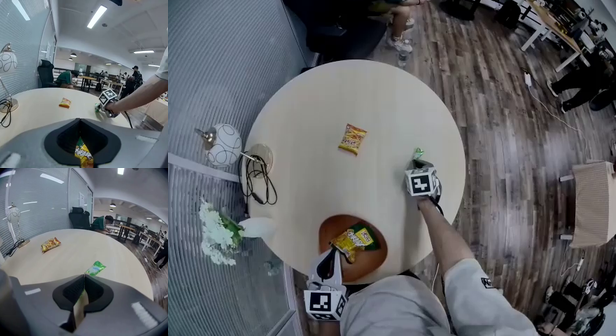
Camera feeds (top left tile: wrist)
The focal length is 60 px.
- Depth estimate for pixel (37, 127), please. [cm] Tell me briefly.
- The z-distance from the camera to pixel (37, 127) is 21.5 centimetres.
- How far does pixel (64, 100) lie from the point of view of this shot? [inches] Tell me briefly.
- Measured from the camera, pixel (64, 100) is 18.9 inches away.
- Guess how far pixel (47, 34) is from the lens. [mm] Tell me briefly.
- The distance from the camera to pixel (47, 34) is 1255 millimetres.
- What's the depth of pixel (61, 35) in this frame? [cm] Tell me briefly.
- The estimated depth of pixel (61, 35) from the camera is 269.7 centimetres.
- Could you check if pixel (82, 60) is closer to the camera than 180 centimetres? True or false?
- false
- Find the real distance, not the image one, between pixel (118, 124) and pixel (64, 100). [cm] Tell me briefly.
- A string stretched from pixel (118, 124) to pixel (64, 100) would measure 42.8 centimetres.
